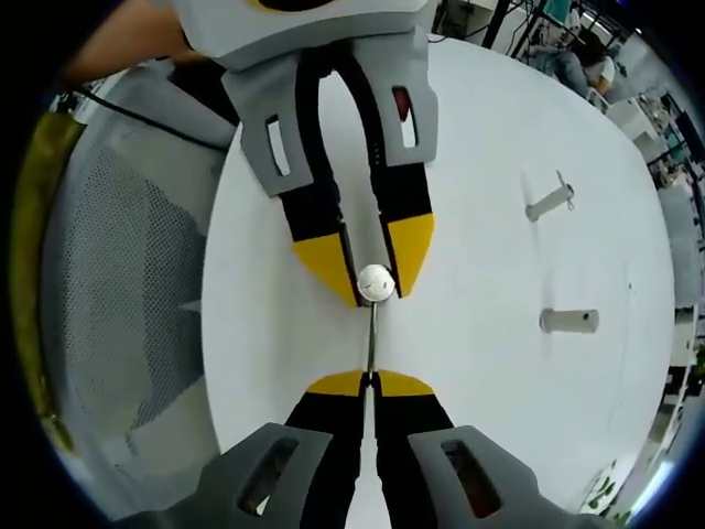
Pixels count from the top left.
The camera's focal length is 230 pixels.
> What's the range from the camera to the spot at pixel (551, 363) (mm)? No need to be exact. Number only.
171
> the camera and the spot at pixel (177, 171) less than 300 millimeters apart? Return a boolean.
True
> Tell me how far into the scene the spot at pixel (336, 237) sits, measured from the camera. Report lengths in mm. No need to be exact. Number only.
98
